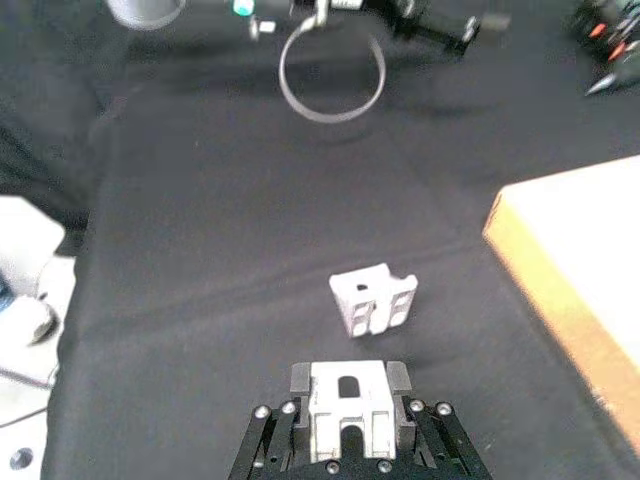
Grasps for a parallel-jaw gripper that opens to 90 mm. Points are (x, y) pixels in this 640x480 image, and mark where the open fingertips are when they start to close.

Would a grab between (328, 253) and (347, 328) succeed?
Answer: No

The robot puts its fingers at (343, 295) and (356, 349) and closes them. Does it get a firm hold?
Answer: No

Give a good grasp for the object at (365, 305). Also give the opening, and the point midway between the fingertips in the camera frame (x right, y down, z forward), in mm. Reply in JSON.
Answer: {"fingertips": [[328, 333], [422, 303]], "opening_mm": 57, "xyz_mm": [32, 43, 222]}

